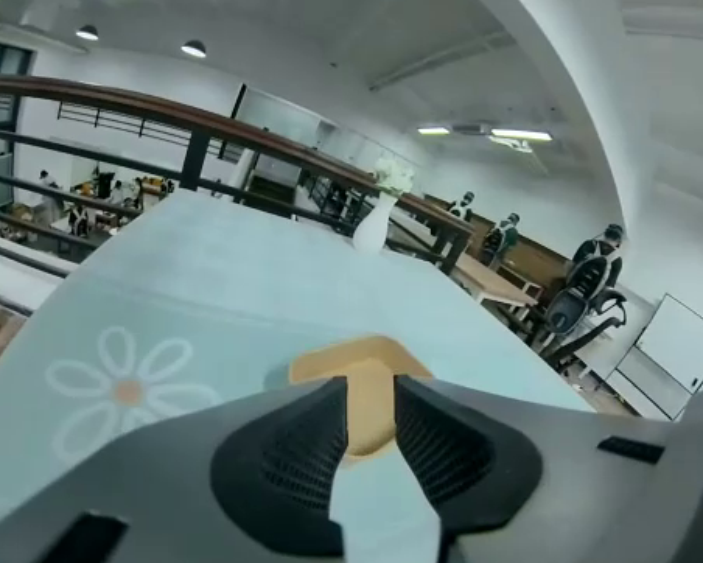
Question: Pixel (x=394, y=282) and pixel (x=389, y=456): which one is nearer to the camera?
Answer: pixel (x=389, y=456)

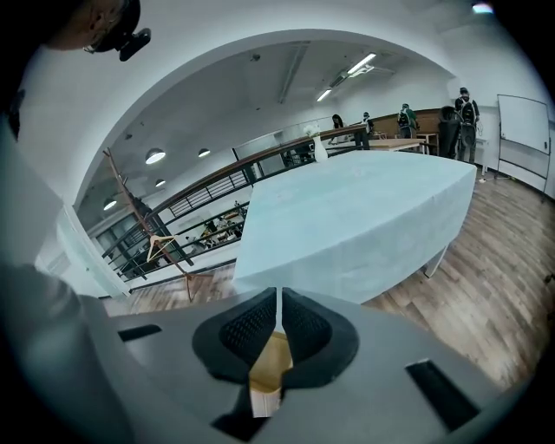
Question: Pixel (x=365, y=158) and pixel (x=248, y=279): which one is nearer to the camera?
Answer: pixel (x=248, y=279)

